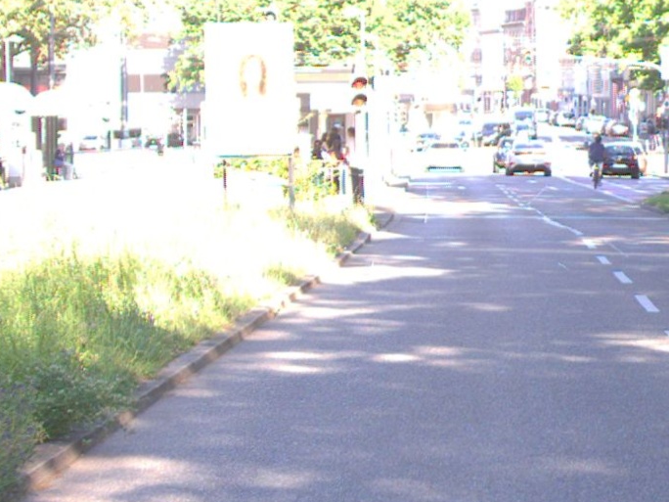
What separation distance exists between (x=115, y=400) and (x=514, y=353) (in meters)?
8.19

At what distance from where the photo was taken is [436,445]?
1669cm

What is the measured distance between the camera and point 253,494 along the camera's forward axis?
14.5 m

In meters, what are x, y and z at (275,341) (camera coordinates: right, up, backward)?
(-0.44, -0.67, -25.25)

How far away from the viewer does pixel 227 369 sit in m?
21.9

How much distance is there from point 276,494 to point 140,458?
5.30 feet

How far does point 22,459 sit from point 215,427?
4622 millimetres

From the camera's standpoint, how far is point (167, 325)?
21107 millimetres

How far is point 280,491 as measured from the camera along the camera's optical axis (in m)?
14.6

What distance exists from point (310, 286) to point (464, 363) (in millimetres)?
9504

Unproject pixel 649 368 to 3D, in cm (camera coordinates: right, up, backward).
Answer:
(210, -78, -2228)

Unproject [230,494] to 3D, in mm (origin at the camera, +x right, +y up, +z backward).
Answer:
(-446, -1040, -14513)

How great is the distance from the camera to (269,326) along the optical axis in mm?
26032

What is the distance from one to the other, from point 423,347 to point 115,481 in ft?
31.5

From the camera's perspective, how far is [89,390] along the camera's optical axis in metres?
16.0

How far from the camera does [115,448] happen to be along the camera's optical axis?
53.8ft

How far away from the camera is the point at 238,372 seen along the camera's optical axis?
859 inches
